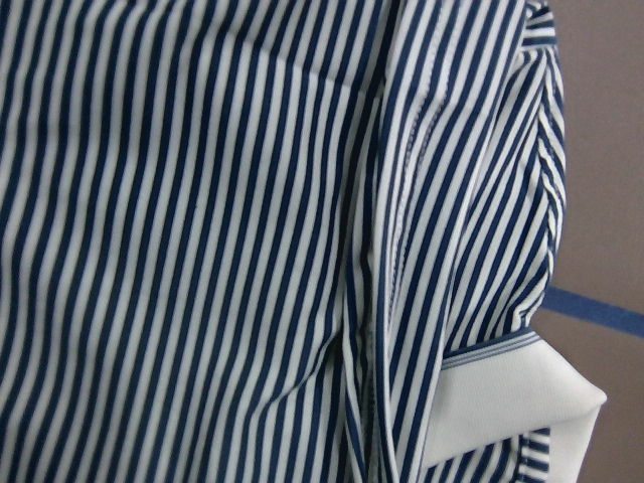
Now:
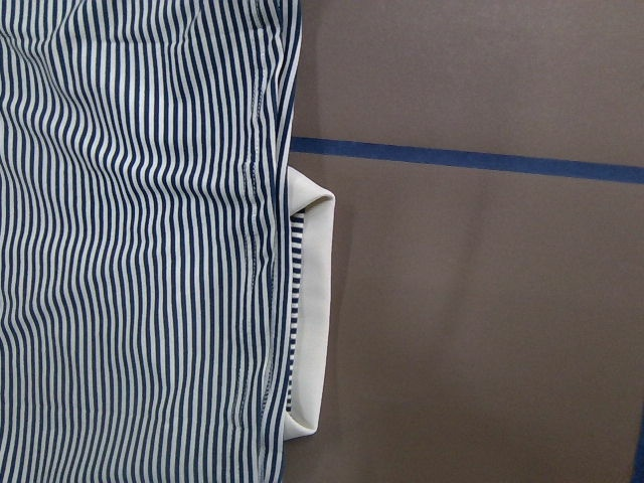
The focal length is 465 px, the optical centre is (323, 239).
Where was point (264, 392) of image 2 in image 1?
out of view
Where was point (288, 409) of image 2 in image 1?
out of view
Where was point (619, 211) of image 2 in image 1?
out of view
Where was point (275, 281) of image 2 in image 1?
out of view
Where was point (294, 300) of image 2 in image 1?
out of view
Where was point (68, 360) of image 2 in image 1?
out of view
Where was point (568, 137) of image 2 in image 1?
out of view
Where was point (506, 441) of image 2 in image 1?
out of view
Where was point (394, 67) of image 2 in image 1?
out of view
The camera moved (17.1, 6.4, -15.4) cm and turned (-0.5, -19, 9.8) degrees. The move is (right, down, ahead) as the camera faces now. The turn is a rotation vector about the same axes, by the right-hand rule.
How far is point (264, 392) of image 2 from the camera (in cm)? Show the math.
Match in image 1: out of view, so can't triangulate
Depth by eye ~ 30.4 cm
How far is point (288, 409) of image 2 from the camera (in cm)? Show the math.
Match in image 1: out of view, so can't triangulate
Depth by eye ~ 30.5 cm
